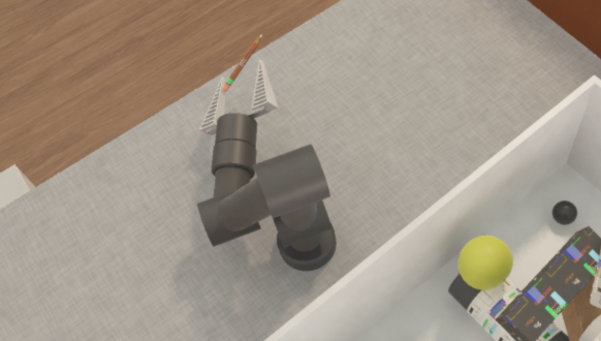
**Question:** Quick one: depth of the box at pixel (552,288)? Roughly is fine.
**Answer:** 887 mm

**Question:** Quick one: depth of pixel (286,256)? Roughly is fine.
**Answer:** 1118 mm

**Question:** Quick one: depth of pixel (128,304)? Roughly is fine.
**Answer:** 1151 mm

**Question:** Quick one: depth of pixel (571,189)? Roughly is fine.
**Answer:** 1142 mm

